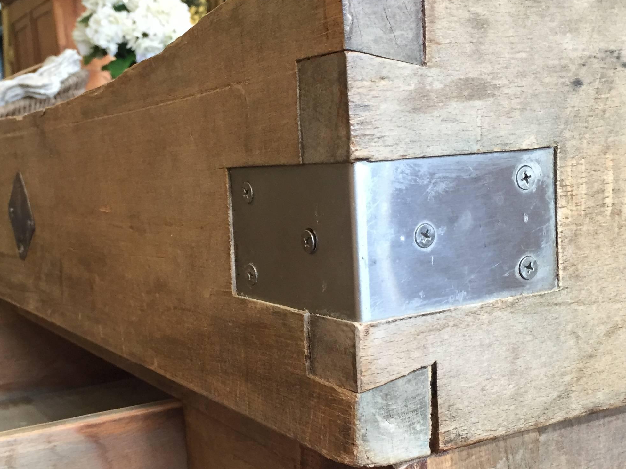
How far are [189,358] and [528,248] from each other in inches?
9.1

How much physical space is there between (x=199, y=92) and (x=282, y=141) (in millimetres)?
100

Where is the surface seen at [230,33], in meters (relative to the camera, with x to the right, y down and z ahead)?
(-0.04, -0.10, 0.45)

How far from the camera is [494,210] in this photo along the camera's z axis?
0.40 metres

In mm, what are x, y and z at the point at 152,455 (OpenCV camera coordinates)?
(-122, 168, 633)

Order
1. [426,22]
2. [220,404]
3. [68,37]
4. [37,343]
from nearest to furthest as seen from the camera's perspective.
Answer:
[426,22]
[220,404]
[37,343]
[68,37]

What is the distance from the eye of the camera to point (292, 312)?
410mm

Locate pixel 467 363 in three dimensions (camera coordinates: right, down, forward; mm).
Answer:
(72, 61, 402)

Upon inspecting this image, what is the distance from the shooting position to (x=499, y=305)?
41 cm

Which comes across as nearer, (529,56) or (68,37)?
(529,56)

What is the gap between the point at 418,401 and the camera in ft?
1.28

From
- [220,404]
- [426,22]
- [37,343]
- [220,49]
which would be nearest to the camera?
[426,22]

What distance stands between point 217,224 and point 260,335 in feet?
0.23

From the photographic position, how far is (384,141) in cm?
36

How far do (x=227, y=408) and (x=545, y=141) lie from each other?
287 millimetres

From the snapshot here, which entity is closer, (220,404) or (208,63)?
(208,63)

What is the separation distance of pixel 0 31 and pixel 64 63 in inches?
306

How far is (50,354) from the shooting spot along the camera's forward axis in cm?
109

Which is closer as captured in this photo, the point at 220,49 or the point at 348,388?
the point at 348,388

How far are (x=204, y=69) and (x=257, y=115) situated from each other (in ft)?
0.23

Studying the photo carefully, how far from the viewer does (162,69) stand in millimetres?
528

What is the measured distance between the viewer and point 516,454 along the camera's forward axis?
45 cm

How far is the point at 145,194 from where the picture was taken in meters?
0.57
